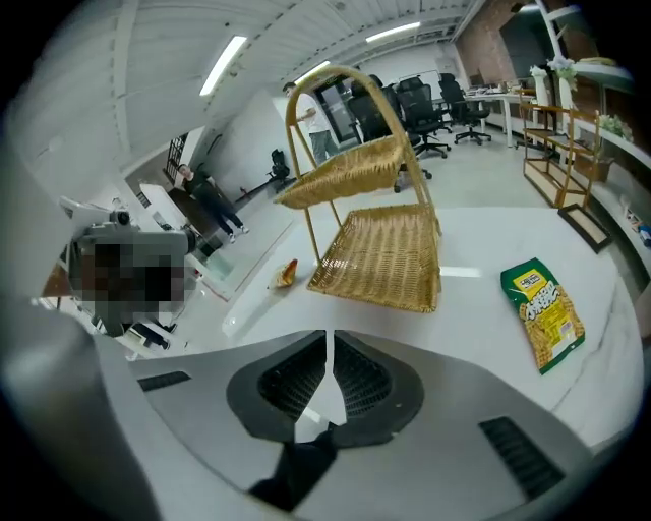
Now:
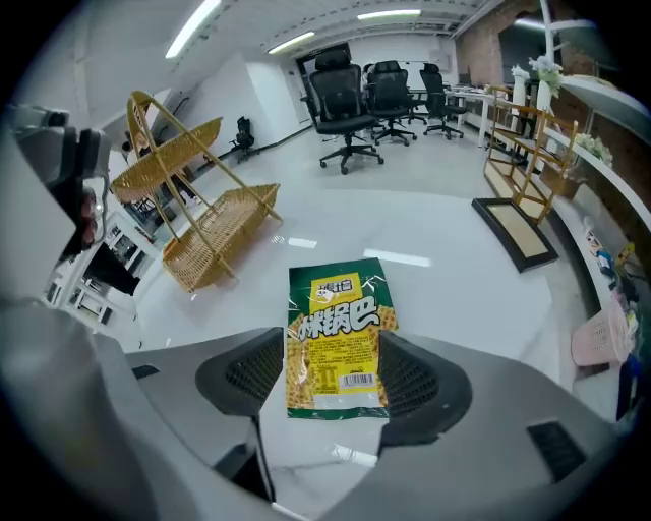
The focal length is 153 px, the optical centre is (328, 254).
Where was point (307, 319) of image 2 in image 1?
[529, 304]
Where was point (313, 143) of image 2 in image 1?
hidden
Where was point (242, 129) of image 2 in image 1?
[277, 161]
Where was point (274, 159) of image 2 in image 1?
hidden
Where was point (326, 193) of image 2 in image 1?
[459, 211]
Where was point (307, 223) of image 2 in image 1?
[467, 237]
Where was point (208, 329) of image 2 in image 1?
[431, 351]
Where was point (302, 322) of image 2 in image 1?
[526, 307]
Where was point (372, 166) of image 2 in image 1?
[422, 182]
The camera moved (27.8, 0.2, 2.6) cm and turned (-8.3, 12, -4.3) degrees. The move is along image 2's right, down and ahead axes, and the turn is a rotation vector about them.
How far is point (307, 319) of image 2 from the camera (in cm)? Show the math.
Match in image 1: (529, 304)
Lens distortion: too large to triangulate
Depth by eye ≈ 15.7 cm
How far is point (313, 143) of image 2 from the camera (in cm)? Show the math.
Match in image 1: hidden, so can't triangulate
Depth by eye ≈ 248.5 cm
